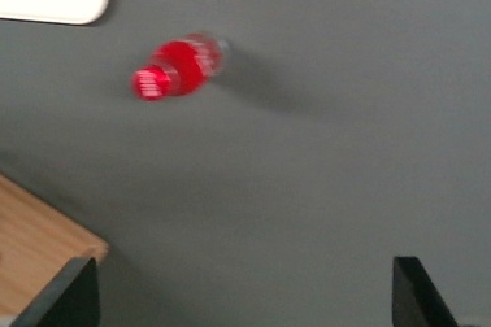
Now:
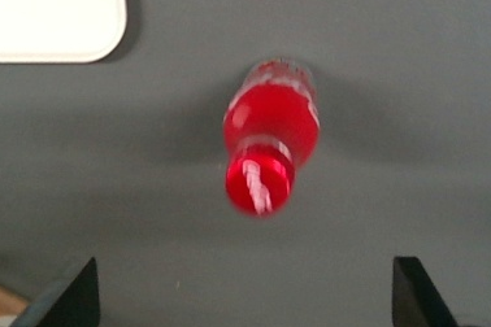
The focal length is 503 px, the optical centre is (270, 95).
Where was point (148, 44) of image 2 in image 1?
[121, 16]
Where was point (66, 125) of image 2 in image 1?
[62, 66]
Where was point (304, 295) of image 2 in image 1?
[214, 200]
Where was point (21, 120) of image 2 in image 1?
[32, 60]
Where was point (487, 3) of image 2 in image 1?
[345, 9]
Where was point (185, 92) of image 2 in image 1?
[143, 51]
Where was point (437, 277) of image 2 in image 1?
[305, 195]
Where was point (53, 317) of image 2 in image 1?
on the gripper
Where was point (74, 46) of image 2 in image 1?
[72, 13]
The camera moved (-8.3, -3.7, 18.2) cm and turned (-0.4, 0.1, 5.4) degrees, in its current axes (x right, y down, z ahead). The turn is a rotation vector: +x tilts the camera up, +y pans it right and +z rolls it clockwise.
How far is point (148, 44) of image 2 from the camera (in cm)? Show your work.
Match in image 1: (121, 16)
Lens distortion: small
Corrected for the turn = (121, 16) rotated by (0.4, -0.1, -5.4) degrees = (113, 27)
Disparity in x = 113 − 148 = -35 px
Pixels from centre = 113 − 270 = -157 px
Depth = (focal length × move right − pixels from centre × move ahead) / disparity = (503 × (-8.3) − (-157) × 18.2) / (-35) = (-4174.9 − (-2857.4)) / (-35) = -1317.5 / (-35) = 37.6 cm
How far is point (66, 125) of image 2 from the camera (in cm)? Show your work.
Match in image 1: (62, 66)
Lens distortion: small
Corrected for the turn = (62, 66) rotated by (0.4, -0.1, -5.4) degrees = (59, 82)
Disparity in y = 82 − 125 = -43 px
Pixels from centre = 82 − 95 = -13 px
Depth = (focal length × move down − pixels from centre × move ahead) / disparity = (503 × (-3.7) − (-13) × 18.2) / (-43) = (-1861.1 − (-236.6)) / (-43) = -1624.5 / (-43) = 37.8 cm
